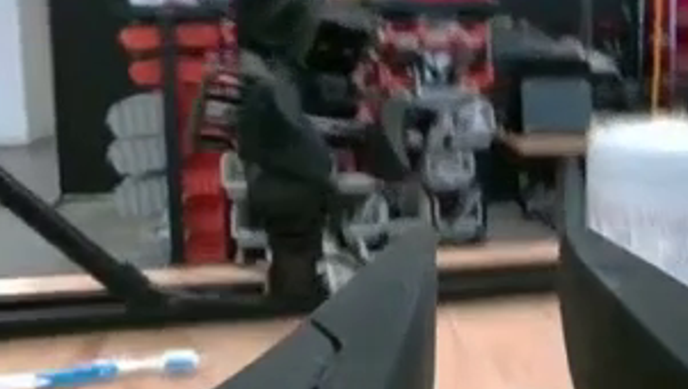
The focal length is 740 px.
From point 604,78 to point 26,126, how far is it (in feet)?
13.054

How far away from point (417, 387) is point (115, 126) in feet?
9.511

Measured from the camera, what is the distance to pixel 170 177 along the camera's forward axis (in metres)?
2.818

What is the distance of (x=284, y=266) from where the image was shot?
753mm

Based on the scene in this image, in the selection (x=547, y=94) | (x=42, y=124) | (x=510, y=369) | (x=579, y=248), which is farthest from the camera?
(x=42, y=124)

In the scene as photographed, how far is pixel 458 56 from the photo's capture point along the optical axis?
231.4 centimetres

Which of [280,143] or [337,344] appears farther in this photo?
[280,143]

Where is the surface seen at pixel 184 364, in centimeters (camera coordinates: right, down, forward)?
(-13.0, 13.9, 64.4)

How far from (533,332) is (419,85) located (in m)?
1.723

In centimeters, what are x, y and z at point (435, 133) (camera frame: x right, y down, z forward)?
(29.7, -19.6, 234.6)

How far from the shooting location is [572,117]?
231.7 centimetres

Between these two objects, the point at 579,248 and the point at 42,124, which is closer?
the point at 579,248

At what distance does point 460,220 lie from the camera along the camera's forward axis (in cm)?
240.1

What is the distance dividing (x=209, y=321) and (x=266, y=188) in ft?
0.457

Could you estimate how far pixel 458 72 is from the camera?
2.317 m

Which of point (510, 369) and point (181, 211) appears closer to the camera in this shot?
point (510, 369)

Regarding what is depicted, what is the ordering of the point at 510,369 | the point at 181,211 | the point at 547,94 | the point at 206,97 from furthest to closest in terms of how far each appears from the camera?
the point at 181,211 > the point at 547,94 > the point at 510,369 > the point at 206,97

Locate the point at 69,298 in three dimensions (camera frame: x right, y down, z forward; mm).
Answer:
(-264, 99, 764)

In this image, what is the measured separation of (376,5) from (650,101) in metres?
1.091

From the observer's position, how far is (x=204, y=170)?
2.762 metres

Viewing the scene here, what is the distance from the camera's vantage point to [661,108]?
258.1 cm

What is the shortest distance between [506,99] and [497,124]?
89mm

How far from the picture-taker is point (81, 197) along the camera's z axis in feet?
14.054
